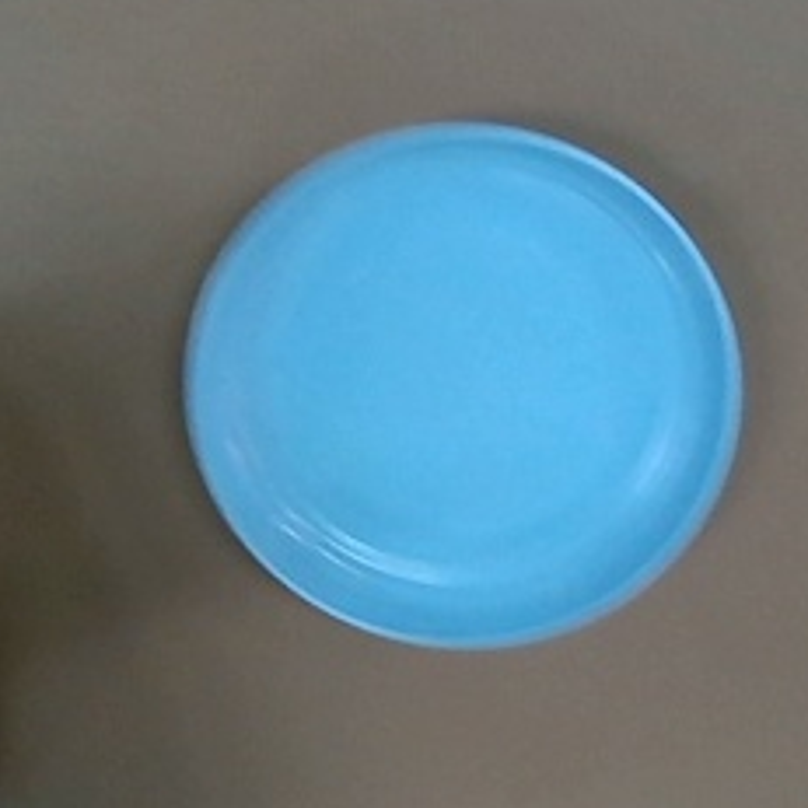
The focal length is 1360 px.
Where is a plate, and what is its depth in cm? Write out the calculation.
Pixel: (466, 376)
Opposite edges: (187, 384), (739, 384)
Size in pixels = 739 - 187 = 552 px
Actual size: about 20.1 cm
Depth = focal length * actual size / size in pixels = 1360 * 20.1 / 552 = 49.5 cm
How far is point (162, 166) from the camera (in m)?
0.49
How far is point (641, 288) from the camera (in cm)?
49.4
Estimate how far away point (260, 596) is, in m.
0.54
